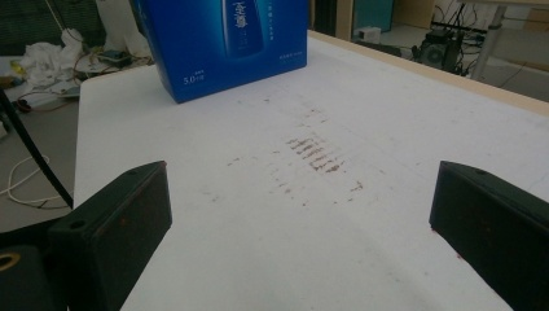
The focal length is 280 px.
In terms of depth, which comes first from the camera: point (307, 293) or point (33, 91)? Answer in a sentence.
Point (307, 293) sits closer.

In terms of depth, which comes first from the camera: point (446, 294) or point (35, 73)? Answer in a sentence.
Point (446, 294) sits closer.

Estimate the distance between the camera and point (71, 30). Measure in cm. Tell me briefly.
Somewhere near 269 cm.

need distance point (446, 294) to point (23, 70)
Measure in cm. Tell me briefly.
Just about 358 cm.

